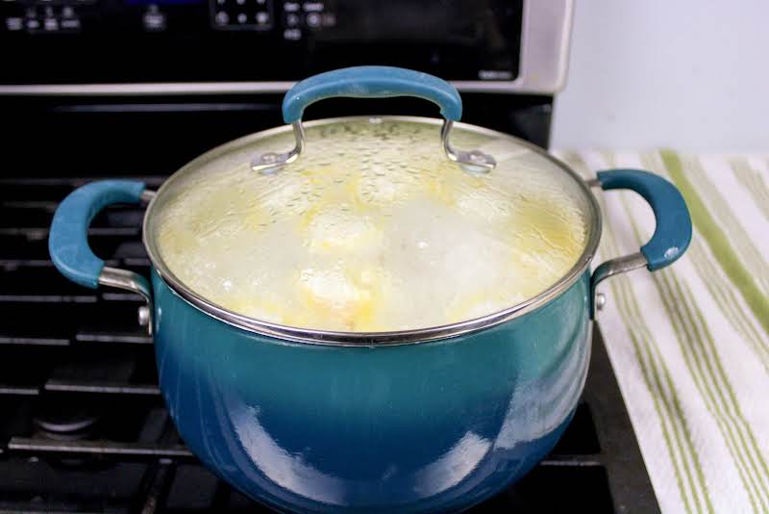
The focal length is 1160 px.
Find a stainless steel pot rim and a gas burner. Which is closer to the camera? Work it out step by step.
Stainless steel pot rim: at (373, 335), depth ≈ 59.6 cm
Gas burner: at (65, 420), depth ≈ 77.1 cm
Comparison: 59.6 < 77.1
Closer: stainless steel pot rim
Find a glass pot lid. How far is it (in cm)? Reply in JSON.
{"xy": [372, 227], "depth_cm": 67.7}
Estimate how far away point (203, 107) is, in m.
0.94
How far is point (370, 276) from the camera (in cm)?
64.8
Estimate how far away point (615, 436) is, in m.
0.74
